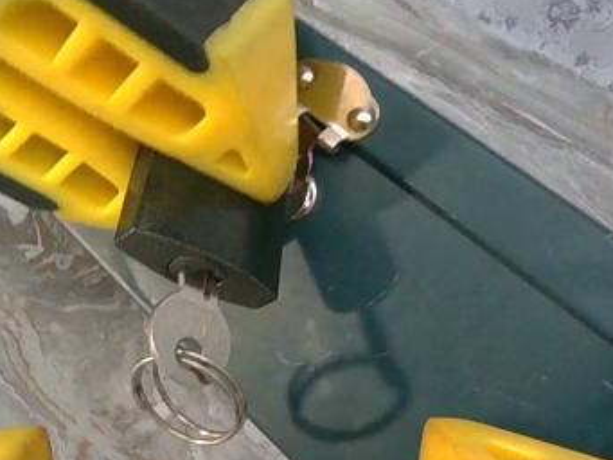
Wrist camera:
Question: Picture a shutter sliding down over the image from the top. Which gets covered first: the key at pixel (189,333) or the padlock at pixel (202,232)?
Answer: the padlock

Question: Gust hitting the padlock at pixel (202,232) on its centre-facing side: would it move right or left in the photo?
Answer: left

